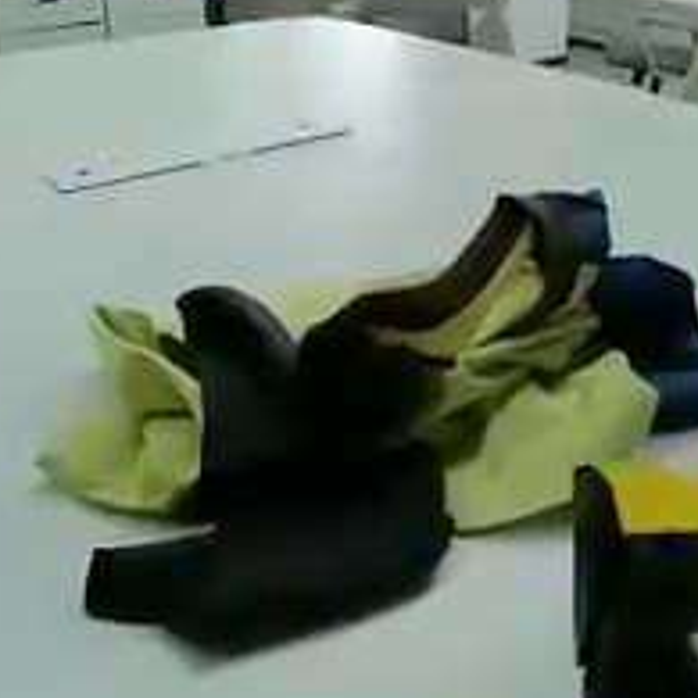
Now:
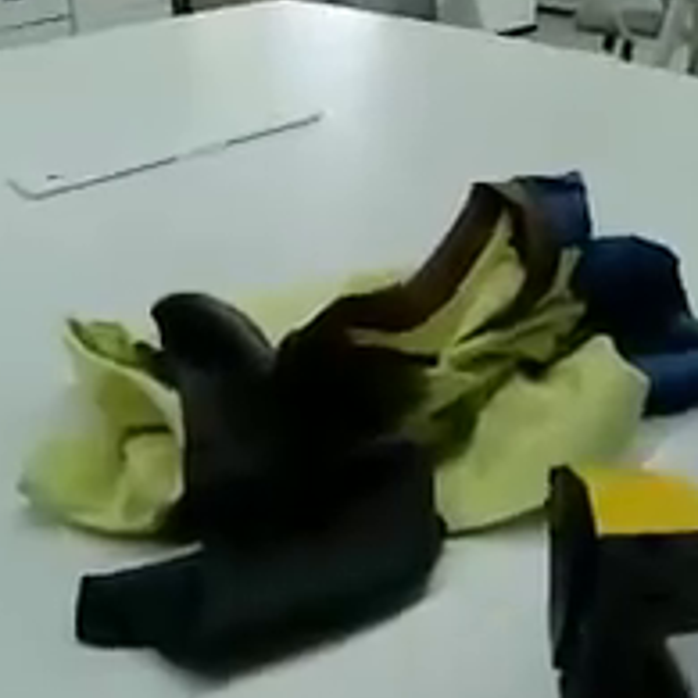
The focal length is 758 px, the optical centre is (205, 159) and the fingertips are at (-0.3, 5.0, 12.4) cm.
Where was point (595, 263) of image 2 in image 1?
[613, 280]
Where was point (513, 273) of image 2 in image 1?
[532, 284]
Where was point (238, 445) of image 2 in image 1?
[255, 433]
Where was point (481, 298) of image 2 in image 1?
[499, 306]
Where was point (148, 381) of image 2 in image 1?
[171, 367]
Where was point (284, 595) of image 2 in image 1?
[293, 582]
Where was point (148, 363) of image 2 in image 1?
[171, 351]
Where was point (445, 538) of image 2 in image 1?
[453, 536]
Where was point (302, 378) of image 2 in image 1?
[321, 372]
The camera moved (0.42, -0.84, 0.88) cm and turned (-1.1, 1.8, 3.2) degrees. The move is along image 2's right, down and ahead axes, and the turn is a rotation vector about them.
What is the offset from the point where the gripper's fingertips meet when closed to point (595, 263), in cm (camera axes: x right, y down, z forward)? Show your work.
Match in image 1: (613, 280)
Lens distortion: noticeable, but triangulation still works here
Corrected for the turn = (613, 280) rotated by (1.1, -1.8, -3.2) degrees = (587, 241)
Disparity in y = 241 − 263 = -22 px
Pixels from centre = 241 − 159 = 82 px
Depth = (focal length × move down − pixels from centre × move ahead) ÷ disparity = (758 × (-0.84) − 82 × 0.88) ÷ (-22) = (-636.72 − 72.16) ÷ (-22) = -708.88 ÷ (-22) = 32.2 cm
Right of the camera ≈ 18.5 cm
Down from the camera ≈ 4.9 cm
Offset = (right, down, depth) − fingertips = (18.5, 4.9, 32.2) − (-0.3, 5.0, 12.4) = (18.8, -0.1, 19.8) cm
Would closing now pinch that exact spot? no
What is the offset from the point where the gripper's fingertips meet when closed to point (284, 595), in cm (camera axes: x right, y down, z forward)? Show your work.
Match in image 1: (293, 582)
Lens distortion: too large to triangulate
Depth by eye ≈ 20.8 cm
Right of the camera ≈ 2.5 cm
Down from the camera ≈ 13.7 cm
Offset = (right, down, depth) − fingertips = (2.5, 13.7, 20.8) − (-0.3, 5.0, 12.4) = (2.8, 8.7, 8.4) cm
Would closing now pinch that exact spot? no
